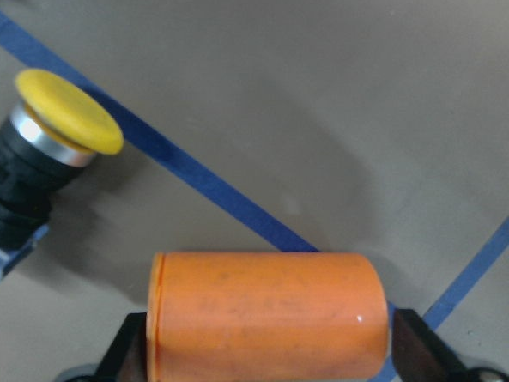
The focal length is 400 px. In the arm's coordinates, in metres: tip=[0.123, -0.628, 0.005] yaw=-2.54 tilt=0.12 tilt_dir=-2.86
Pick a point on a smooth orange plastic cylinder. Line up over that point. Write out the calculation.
Smooth orange plastic cylinder: at (233, 317)
Going straight down, the gripper lands at: (267, 320)
Error right in the picture ≈ -0.016 m
Error up in the picture ≈ 0.016 m
Picture right, in the arm's axes = (cos(yaw), sin(yaw)) = (cos(-2.54), sin(-2.54)) = (-0.824, -0.566)
Picture up, in the arm's axes = (-sin(yaw), cos(yaw)) = (0.566, -0.824)
Move = error right · picture right + error up · picture up = -0.016 · (-0.824, -0.566) + 0.016 · (0.566, -0.824) = (0.022, -0.004) m
Goal = tip + move = (0.123, -0.628) + (0.022, -0.004) = (0.145, -0.632) m
Distance to move = √(0.022² + (-0.004)²) = 0.022 m
Lined up already (within 0.02 m)? 0.022 ≥ 0.02, so no
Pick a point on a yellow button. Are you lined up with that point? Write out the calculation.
Yellow button: at (59, 103)
Going straight down, the gripper lands at: (267, 320)
Error right in the picture ≈ -0.068 m
Error up in the picture ≈ 0.087 m
Picture right, in the arm's axes = (cos(yaw), sin(yaw)) = (cos(-2.54), sin(-2.54)) = (-0.824, -0.566)
Picture up, in the arm's axes = (-sin(yaw), cos(yaw)) = (0.566, -0.824)
Move = error right · picture right + error up · picture up = -0.068 · (-0.824, -0.566) + 0.087 · (0.566, -0.824) = (0.105, -0.033) m
Goal = tip + move = (0.123, -0.628) + (0.105, -0.033) = (0.228, -0.661) m
Distance to move = √(0.105² + (-0.033)²) = 0.110 m
Lined up (within 0.02 m)? 0.110 ≥ 0.02, so no
